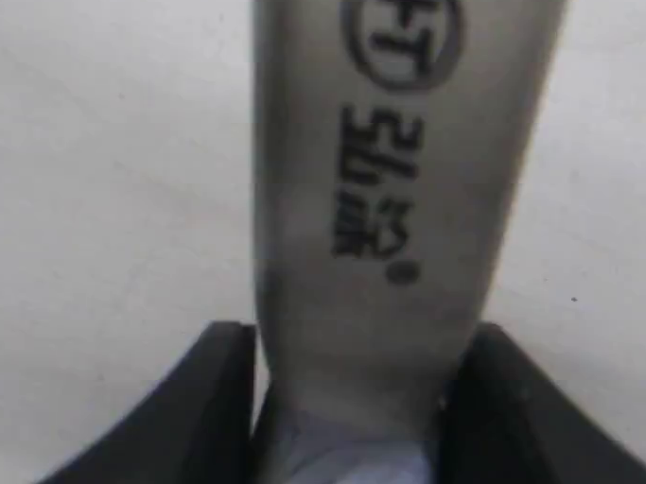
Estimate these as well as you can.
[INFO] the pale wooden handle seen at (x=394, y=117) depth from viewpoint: 3.1 inches
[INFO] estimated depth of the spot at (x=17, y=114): 8.1 inches
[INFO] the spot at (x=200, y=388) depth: 3.7 inches
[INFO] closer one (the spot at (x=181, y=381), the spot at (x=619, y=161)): the spot at (x=181, y=381)
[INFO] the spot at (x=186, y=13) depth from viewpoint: 7.9 inches
